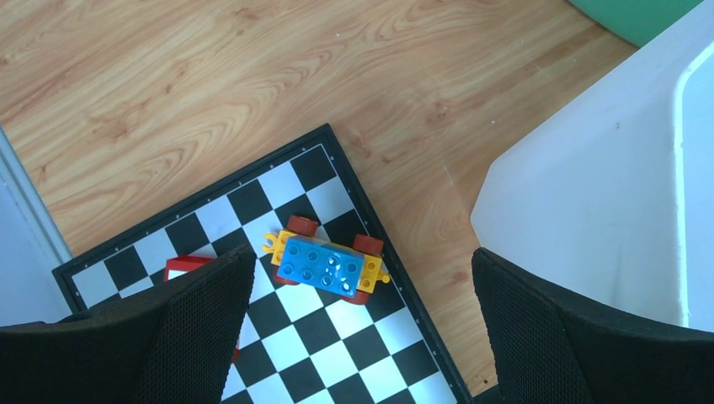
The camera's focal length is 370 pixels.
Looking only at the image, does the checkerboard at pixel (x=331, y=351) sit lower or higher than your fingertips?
Lower.
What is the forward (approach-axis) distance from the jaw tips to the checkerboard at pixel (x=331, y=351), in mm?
36
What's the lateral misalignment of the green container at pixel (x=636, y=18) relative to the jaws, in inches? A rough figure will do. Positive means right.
+10
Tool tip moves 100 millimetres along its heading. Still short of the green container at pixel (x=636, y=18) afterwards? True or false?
True.
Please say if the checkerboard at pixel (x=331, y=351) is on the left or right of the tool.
left
